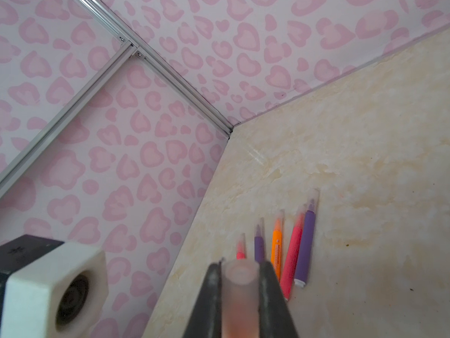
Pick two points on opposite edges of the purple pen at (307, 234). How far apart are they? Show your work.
Physical size ≈ 14.2 cm
Edges: (299, 286), (315, 188)
Size in pixels = sqrt((315 - 299)^2 + (286 - 188)^2) = 99 px
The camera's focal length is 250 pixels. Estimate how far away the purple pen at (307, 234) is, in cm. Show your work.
Distance from the camera = focal length * physical size / size in pixels = 250 * 14.2 / 99 = 35.9 cm
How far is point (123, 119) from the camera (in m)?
0.715
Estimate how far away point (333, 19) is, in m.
0.525
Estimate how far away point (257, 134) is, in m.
0.705
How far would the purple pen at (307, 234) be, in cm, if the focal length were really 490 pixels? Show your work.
Distance from the camera = focal length * physical size / size in pixels = 490 * 14.2 / 99 = 70.3 cm
